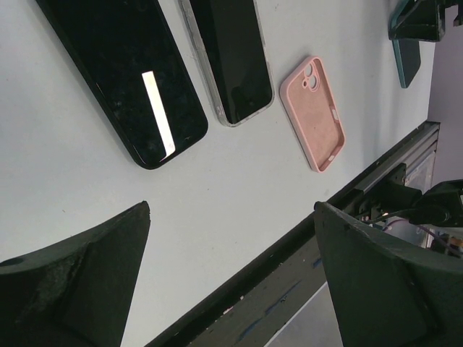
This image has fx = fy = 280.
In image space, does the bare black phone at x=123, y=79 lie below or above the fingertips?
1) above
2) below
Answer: 1)
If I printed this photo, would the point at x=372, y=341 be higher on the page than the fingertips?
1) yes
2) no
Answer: 2)
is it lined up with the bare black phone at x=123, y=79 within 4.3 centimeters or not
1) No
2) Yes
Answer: 1)
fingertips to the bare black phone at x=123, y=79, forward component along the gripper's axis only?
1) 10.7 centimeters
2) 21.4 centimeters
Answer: 1)
